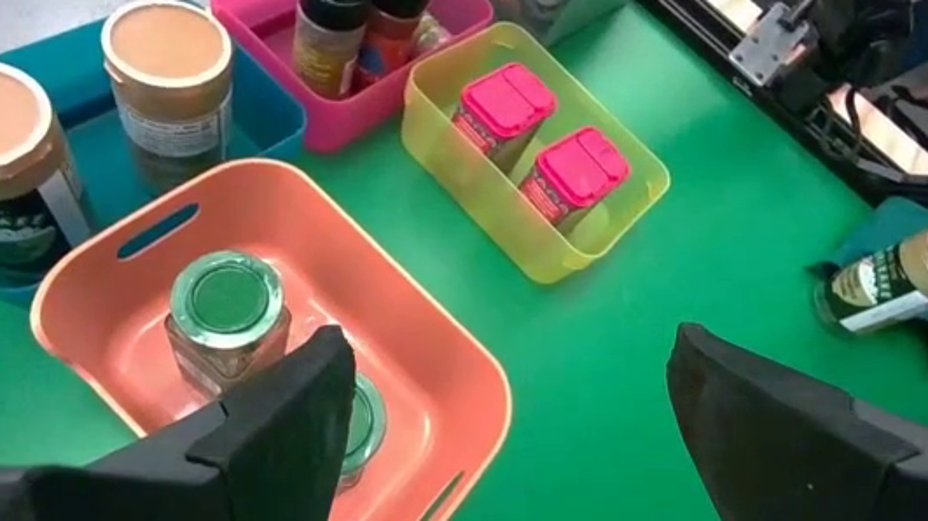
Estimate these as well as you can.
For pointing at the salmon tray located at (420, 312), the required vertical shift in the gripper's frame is down.
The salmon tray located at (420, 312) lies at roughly 31.1 cm from the camera.
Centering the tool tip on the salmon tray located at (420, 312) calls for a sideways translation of 3.2 cm left.
